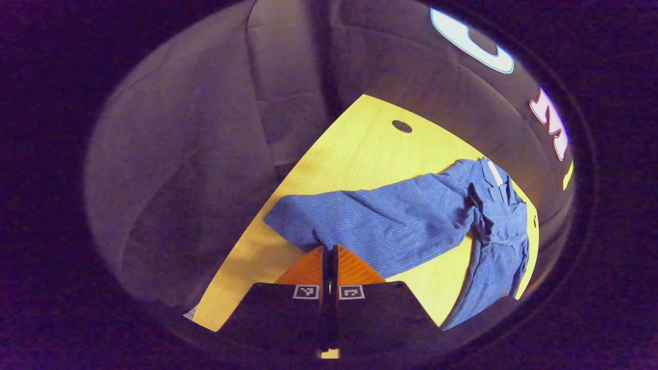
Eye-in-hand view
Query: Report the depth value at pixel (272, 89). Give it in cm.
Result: Somewhere near 37.4 centimeters.
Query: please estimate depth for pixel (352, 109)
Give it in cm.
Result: I'd say 38.0 centimeters.
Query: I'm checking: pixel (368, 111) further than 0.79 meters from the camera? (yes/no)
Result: no
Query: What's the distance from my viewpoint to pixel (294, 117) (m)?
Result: The camera is 0.489 meters from pixel (294, 117).
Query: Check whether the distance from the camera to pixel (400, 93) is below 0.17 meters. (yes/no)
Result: no
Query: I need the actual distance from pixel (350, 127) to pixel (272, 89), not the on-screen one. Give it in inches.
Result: Roughly 10.9 inches in a straight line.
